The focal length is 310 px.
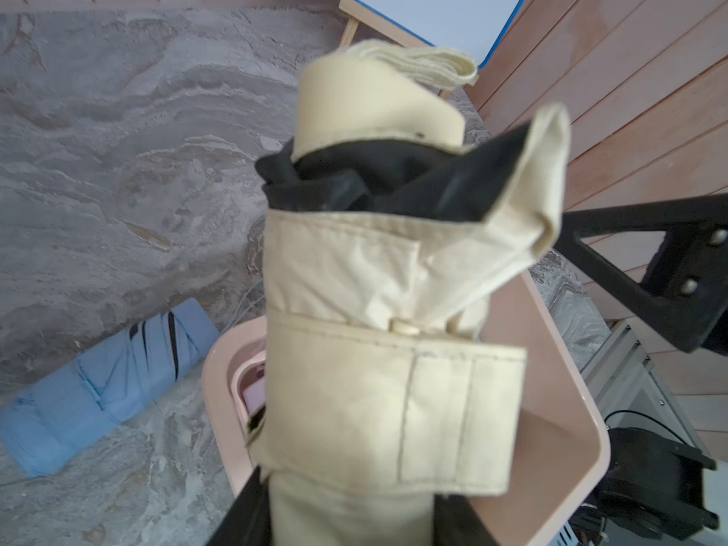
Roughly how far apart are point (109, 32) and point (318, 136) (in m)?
0.47

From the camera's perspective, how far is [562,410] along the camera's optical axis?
0.29 metres

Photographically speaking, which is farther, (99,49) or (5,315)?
(99,49)

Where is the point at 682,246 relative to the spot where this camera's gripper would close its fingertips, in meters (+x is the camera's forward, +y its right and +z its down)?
(0.057, 0.154, -0.064)

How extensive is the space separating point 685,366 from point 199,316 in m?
0.75

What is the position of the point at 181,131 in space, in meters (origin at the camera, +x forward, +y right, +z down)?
(0.352, -0.216, -0.156)

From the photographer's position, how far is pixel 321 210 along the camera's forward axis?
0.199 ft

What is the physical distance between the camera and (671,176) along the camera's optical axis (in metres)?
0.47

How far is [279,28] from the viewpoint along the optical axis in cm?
46.0

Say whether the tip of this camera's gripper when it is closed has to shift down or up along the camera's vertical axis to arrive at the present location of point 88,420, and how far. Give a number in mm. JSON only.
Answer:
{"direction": "down", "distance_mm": 50}

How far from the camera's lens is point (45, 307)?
0.26 metres

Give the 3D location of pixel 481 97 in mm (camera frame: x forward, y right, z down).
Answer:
(614, 226, -319)

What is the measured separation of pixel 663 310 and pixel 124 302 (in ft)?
1.28

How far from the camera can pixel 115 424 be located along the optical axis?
23.1 centimetres

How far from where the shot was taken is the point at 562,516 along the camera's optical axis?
0.778 ft

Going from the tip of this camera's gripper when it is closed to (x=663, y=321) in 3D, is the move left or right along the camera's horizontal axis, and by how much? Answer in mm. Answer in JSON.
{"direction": "right", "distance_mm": 144}

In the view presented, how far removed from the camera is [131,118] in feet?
1.09

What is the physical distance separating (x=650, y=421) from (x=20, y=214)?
0.88 metres

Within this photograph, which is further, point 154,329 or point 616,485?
point 616,485

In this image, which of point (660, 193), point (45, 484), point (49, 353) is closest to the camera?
point (45, 484)

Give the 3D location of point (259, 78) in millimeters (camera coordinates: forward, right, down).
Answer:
(419, -145, -250)

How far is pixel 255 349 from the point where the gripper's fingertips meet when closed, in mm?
112

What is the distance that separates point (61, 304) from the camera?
0.26 meters

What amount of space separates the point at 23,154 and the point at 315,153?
39.6 cm

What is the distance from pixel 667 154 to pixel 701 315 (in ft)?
1.55

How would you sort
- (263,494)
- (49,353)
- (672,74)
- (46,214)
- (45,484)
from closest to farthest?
(263,494) < (45,484) < (49,353) < (46,214) < (672,74)

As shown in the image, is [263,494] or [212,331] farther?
[212,331]
